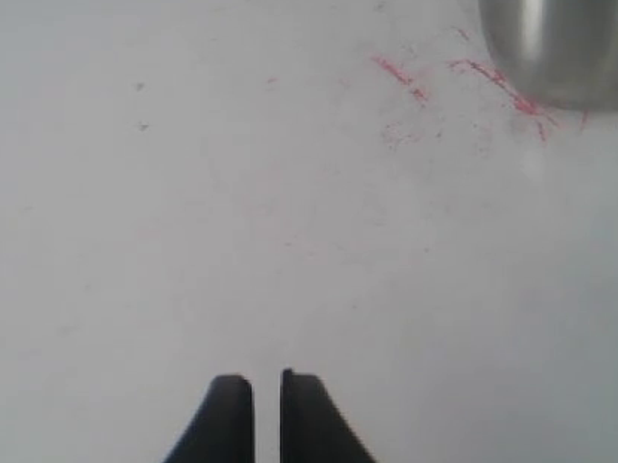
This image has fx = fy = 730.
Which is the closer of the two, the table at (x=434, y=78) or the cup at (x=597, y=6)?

the cup

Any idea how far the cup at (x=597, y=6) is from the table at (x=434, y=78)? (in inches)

4.4 in

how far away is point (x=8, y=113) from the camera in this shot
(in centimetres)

46.9 cm

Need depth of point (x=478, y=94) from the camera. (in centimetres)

39.9 cm

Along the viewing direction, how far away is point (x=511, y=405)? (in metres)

0.294 m

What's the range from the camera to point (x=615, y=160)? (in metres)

0.358 m

